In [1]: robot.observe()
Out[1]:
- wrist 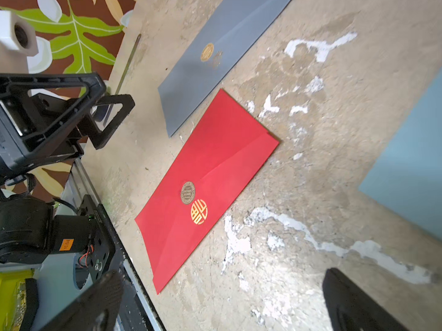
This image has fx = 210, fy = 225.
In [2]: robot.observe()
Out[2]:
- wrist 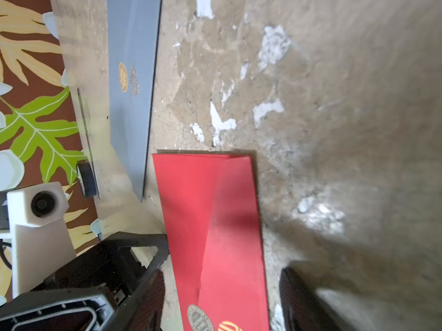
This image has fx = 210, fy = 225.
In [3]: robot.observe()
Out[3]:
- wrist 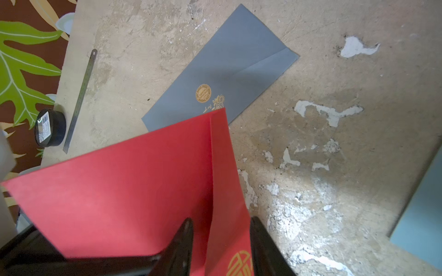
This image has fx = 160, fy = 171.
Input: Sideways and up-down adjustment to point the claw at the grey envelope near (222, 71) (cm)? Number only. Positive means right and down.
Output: 0.2, -6.8
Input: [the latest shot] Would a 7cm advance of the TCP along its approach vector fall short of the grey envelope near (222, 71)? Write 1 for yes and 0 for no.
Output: 1
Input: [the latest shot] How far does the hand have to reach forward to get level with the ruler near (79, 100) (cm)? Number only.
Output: 27.1
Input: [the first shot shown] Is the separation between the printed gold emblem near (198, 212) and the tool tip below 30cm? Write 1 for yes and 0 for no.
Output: 1
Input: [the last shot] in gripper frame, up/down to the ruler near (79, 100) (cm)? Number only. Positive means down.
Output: -0.5
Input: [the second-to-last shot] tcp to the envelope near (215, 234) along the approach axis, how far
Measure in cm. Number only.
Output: 3.3
